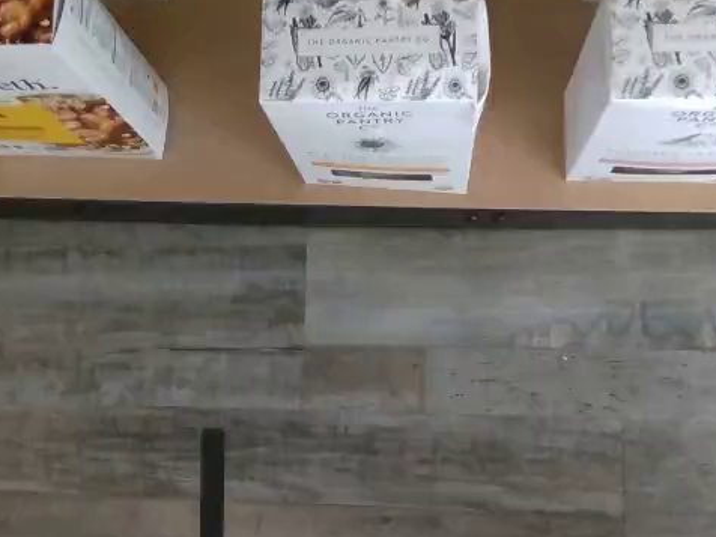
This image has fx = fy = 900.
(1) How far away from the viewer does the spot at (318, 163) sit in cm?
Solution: roughly 60.9 centimeters
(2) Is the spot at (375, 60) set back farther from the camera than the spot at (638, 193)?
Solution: no
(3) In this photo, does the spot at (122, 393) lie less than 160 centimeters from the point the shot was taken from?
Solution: yes
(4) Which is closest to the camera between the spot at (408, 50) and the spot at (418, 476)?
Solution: the spot at (408, 50)
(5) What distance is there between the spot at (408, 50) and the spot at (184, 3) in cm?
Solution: roughly 28.7 centimeters
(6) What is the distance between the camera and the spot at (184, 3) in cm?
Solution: roughly 70.7 centimeters
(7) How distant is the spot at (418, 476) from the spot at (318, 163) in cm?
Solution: roughly 25.9 centimeters
